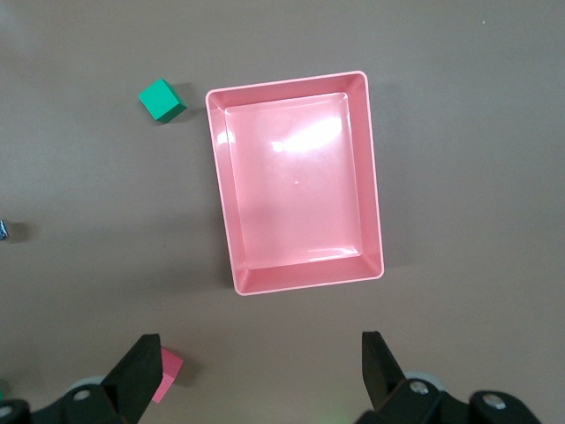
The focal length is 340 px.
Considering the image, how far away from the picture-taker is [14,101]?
23.36 inches

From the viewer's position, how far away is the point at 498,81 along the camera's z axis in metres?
0.591

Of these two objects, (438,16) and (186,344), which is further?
(186,344)

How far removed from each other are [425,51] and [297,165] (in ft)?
0.960

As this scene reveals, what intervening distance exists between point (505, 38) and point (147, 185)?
676 millimetres

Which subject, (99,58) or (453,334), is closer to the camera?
(99,58)

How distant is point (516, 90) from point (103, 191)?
2.482 feet

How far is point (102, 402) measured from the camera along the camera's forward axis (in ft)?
0.328

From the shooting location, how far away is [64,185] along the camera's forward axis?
61.7 centimetres

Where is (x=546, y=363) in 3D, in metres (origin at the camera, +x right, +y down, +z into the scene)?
(0.521, 0.299, 0.675)

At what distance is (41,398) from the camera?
2.238 feet

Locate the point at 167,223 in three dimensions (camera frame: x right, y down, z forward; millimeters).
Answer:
(-216, 19, 629)

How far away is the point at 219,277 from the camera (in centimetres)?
64.5

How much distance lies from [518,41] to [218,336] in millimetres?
757

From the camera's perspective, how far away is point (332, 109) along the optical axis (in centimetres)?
59.7

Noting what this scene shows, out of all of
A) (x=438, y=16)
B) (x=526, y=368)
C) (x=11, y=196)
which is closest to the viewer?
(x=438, y=16)

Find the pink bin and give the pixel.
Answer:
[375,177]

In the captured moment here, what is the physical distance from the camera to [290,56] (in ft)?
1.915
